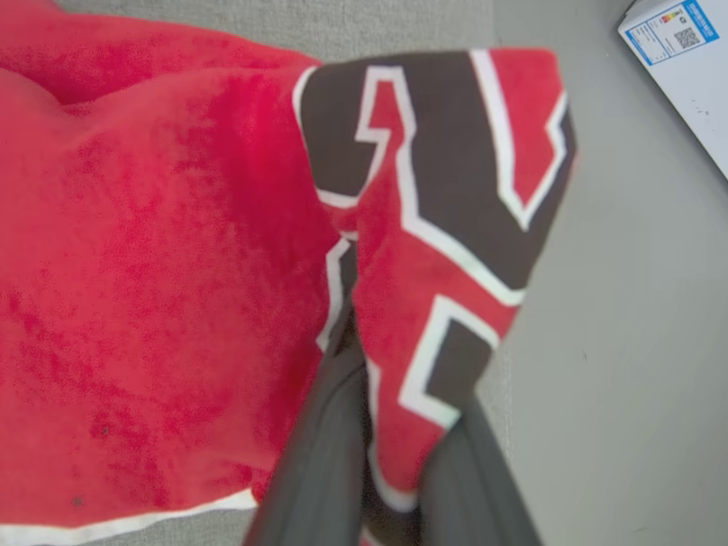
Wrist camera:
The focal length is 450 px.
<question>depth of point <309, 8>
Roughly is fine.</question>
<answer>about 17 cm</answer>
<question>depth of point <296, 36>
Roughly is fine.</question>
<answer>about 17 cm</answer>
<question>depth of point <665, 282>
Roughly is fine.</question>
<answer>about 67 cm</answer>
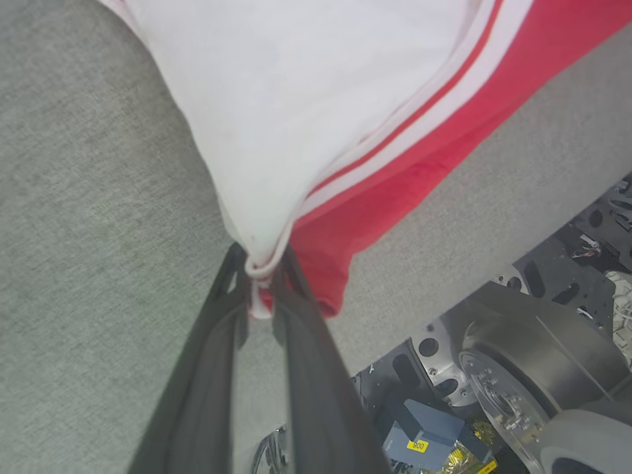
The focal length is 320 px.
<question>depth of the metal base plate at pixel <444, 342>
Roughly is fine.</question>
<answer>about 47 cm</answer>
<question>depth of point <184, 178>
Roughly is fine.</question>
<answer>about 12 cm</answer>
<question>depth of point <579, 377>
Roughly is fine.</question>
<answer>about 31 cm</answer>
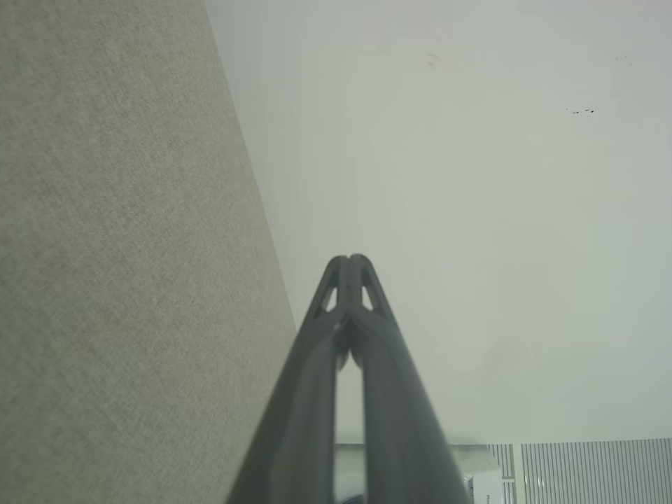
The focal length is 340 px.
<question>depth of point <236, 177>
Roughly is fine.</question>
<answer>about 23 cm</answer>
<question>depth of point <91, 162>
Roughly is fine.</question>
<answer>about 13 cm</answer>
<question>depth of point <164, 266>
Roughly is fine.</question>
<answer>about 16 cm</answer>
